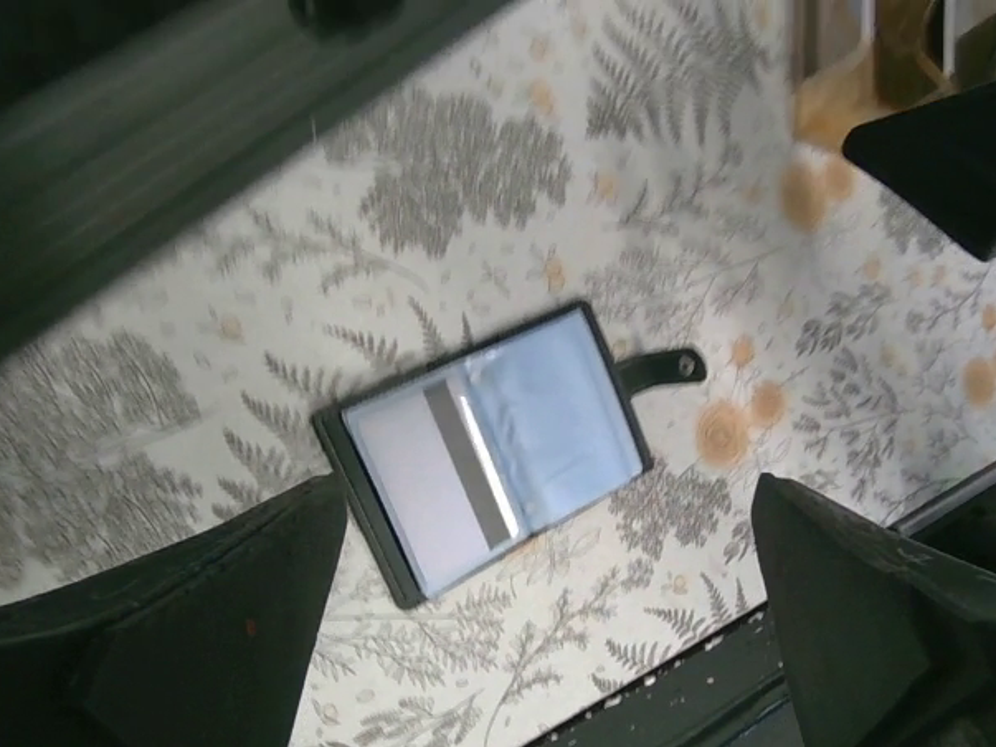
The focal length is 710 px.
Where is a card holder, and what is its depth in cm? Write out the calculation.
Pixel: (484, 445)
Edge pixels: (484, 342), (565, 517)
Size in the image = sqrt((565 - 484)^2 + (517 - 342)^2) = 193 px
True size: about 9.9 cm
Depth = focal length * true size / size in the image = 710 * 9.9 / 193 = 36.4 cm
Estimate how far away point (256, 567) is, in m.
0.105
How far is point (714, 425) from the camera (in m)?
0.430
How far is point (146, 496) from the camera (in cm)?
29.1
